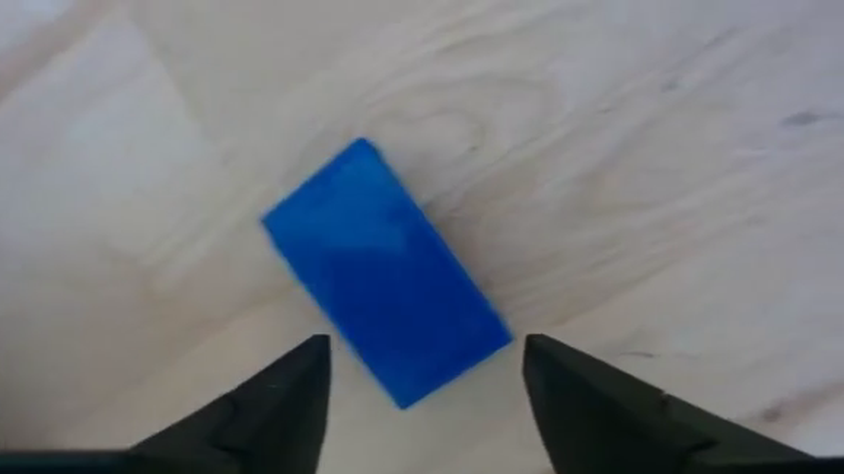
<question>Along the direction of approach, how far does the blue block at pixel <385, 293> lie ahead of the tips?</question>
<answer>7 millimeters</answer>
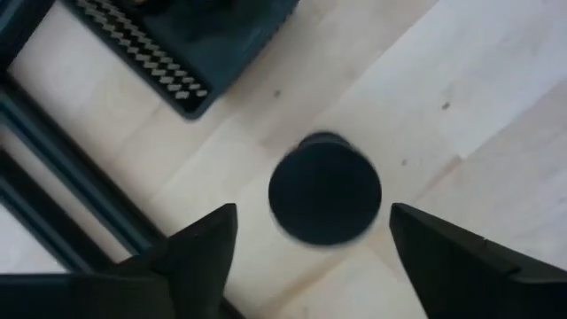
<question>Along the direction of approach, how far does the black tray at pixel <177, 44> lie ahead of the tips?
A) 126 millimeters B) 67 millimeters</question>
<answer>A)</answer>
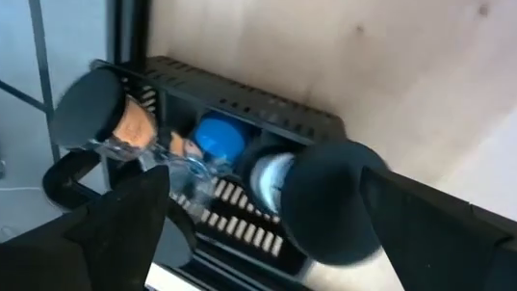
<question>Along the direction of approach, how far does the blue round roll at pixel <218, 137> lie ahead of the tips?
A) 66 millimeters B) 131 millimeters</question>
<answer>A)</answer>
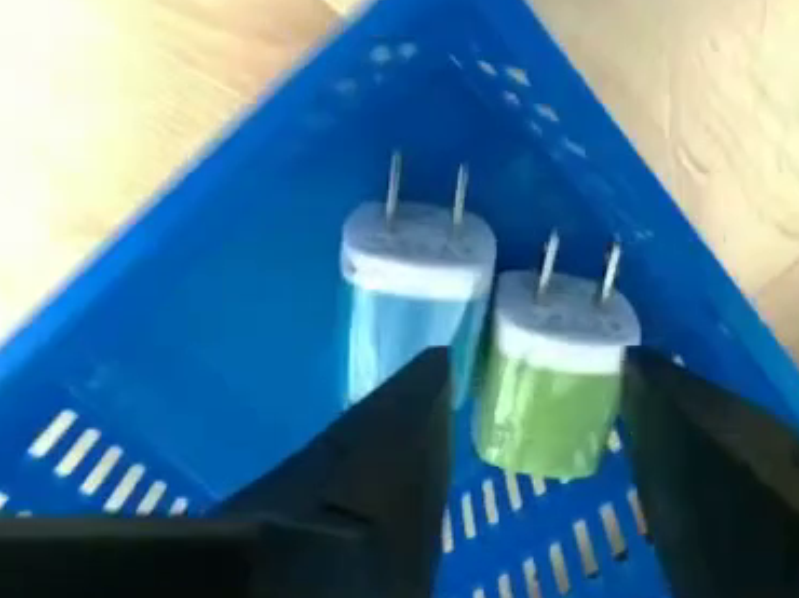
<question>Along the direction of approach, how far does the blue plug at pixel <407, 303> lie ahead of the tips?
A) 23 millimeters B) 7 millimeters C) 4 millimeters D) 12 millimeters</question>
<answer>A)</answer>
